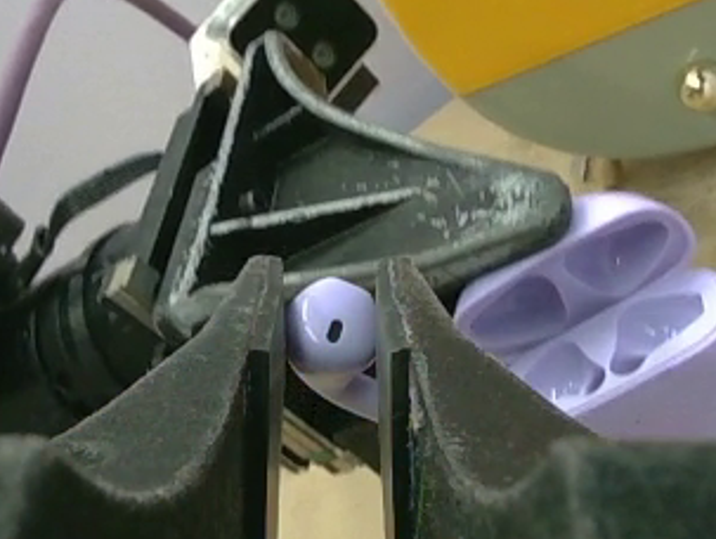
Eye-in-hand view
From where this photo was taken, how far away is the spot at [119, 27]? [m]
Around 0.635 m.

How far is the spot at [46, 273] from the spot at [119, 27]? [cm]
~39.9 cm

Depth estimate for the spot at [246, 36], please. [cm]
Roughly 27.9 cm.

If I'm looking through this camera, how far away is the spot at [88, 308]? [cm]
It's 24.8 cm away.

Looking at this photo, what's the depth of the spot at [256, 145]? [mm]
About 230 mm from the camera.

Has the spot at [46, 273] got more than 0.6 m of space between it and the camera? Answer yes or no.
No.

